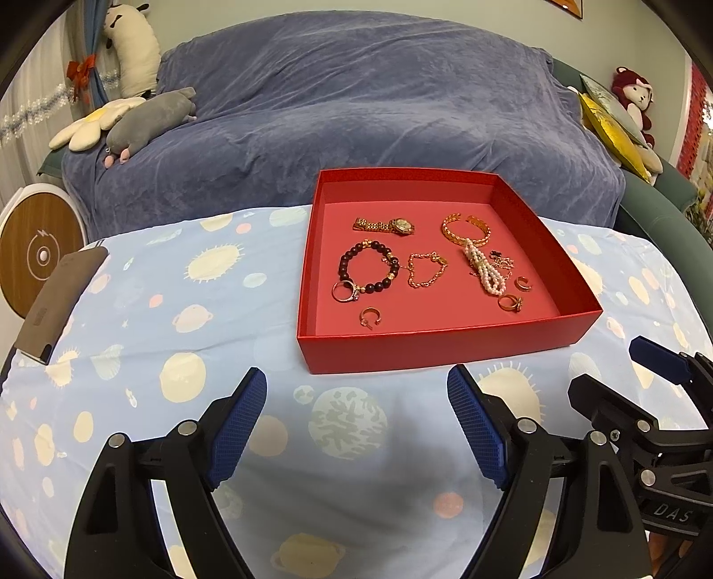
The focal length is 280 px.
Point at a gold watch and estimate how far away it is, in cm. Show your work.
Position in the image: (399, 226)
Endpoints: (355, 221), (414, 228)
Size in the image = sqrt((414 - 355)**2 + (228 - 221)**2) = 59 px
Real size ~ 6.6 cm
Distance = focal length * real size / size in the image = 280 * 6.6 / 59 = 31.3 cm
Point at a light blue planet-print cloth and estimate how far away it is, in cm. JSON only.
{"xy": [189, 304], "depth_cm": 23.3}
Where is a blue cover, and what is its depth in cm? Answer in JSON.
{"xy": [298, 95], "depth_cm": 81.0}
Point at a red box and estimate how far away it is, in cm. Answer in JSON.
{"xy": [456, 304], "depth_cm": 23.6}
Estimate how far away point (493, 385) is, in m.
0.185
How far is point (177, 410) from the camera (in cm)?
16.6
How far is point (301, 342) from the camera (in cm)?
16.0
